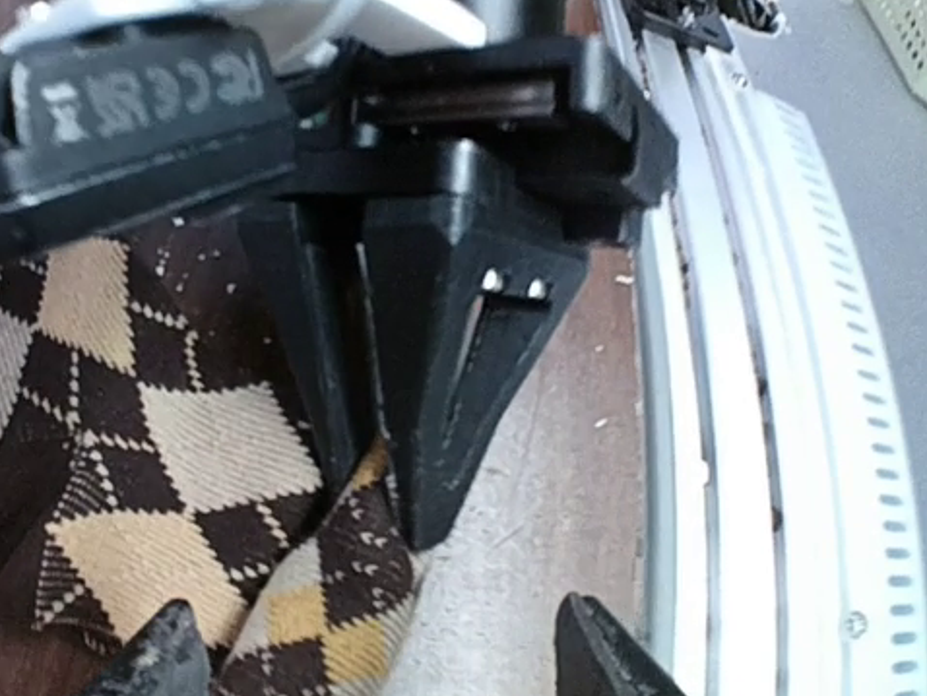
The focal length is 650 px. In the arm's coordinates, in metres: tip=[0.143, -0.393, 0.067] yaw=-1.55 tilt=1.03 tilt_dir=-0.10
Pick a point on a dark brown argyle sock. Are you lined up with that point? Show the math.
Dark brown argyle sock: at (109, 464)
Where the gripper would land, going straight down: (355, 639)
Gap right in the image ≈ -0.057 m
Gap up in the image ≈ 0.036 m
Image right, in the arm's axes = (cos(yaw), sin(yaw)) = (cos(-1.55), sin(-1.55)) = (0.021, -1.000)
Image up, in the arm's axes = (-sin(yaw), cos(yaw)) = (1.000, 0.021)
Move = gap right × image right + gap up × image up = -0.057 × (0.021, -1.000) + 0.036 × (1.000, 0.021) = (0.035, 0.058) m
Goal = tip + move = (0.143, -0.393) + (0.035, 0.058) = (0.178, -0.335) m
Length of the move = √(0.035² + 0.058²) = 0.068 m
Lined up (within 0.02 m)? 0.068 ≥ 0.02, so no
